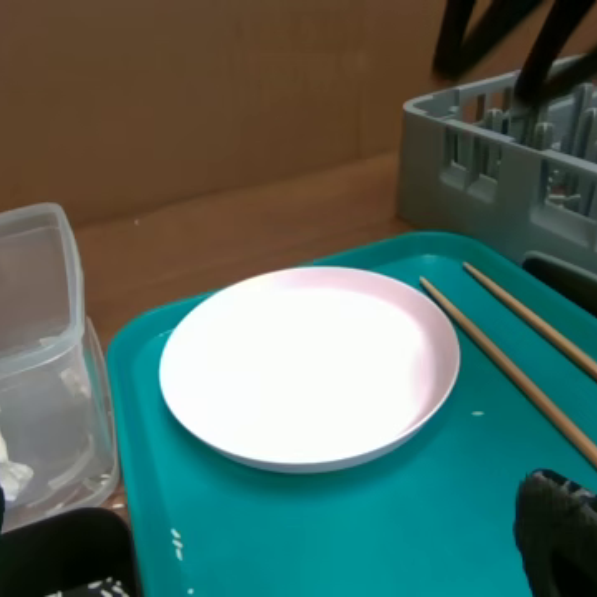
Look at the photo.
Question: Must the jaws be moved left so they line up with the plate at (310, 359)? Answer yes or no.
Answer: No.

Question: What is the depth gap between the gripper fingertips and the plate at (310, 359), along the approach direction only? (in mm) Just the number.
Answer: 227

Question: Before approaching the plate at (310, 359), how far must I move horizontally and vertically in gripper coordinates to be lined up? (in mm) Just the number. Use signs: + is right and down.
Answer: [32, 116]

